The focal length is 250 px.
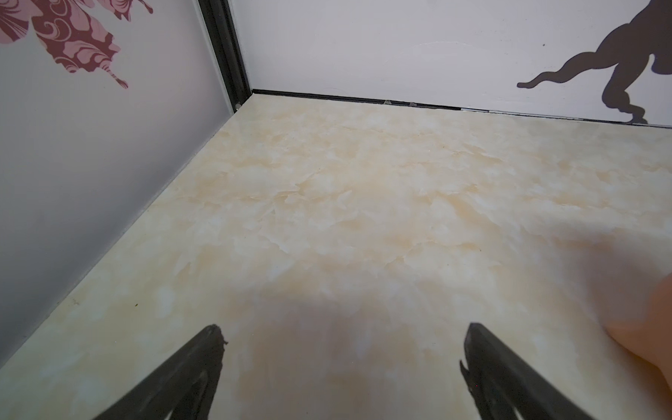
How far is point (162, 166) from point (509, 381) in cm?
37.9

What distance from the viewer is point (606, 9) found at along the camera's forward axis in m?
0.298

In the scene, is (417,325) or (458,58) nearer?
(417,325)

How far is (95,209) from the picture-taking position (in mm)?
259

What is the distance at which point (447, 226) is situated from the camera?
23.5cm

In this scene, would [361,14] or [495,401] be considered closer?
[495,401]

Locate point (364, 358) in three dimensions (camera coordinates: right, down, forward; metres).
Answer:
(0.019, 0.090, 0.168)

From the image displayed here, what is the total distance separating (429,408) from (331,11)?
436 millimetres

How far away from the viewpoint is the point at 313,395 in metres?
0.156

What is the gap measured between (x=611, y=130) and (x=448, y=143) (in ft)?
0.786

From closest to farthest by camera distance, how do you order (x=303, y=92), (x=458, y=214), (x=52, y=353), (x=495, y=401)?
(x=495, y=401)
(x=52, y=353)
(x=458, y=214)
(x=303, y=92)

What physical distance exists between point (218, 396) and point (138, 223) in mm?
169

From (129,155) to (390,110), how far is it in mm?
337

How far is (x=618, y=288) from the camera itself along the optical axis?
0.195 m

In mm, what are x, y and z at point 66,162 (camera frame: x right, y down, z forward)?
(-248, -41, 233)

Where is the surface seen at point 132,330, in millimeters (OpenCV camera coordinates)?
(-141, 78, 181)

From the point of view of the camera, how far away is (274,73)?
1.400 feet

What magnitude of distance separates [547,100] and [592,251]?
0.268 meters

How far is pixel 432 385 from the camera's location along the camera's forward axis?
0.159m

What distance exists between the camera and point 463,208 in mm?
248

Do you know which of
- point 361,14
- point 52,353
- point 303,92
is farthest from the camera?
point 303,92

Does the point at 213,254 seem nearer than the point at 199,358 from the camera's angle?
No

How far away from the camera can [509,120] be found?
13.89 inches
